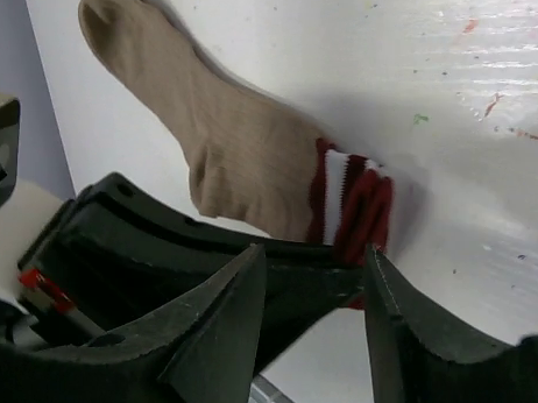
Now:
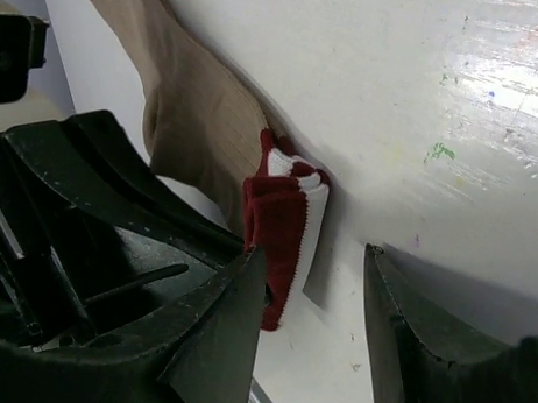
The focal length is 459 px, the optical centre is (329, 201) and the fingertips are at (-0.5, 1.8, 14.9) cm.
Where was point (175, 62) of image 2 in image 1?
[222, 115]
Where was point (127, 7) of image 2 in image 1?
[169, 86]
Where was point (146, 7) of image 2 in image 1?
[191, 80]
